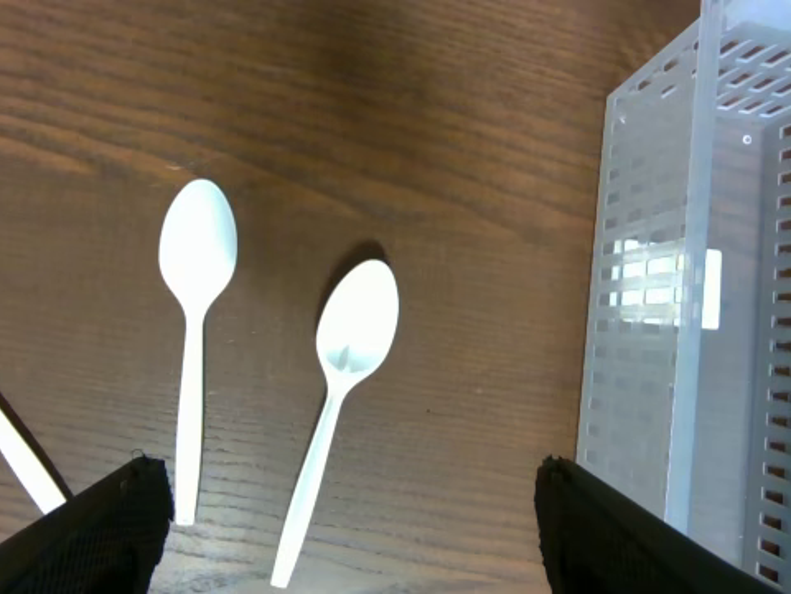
### Is the white handle seen at 15,447 closer to the image's right edge than to its left edge?
no

### From the camera's view, can you rule out the white handle seen at 15,447 being to the right of the spoon seen at 360,315?
yes

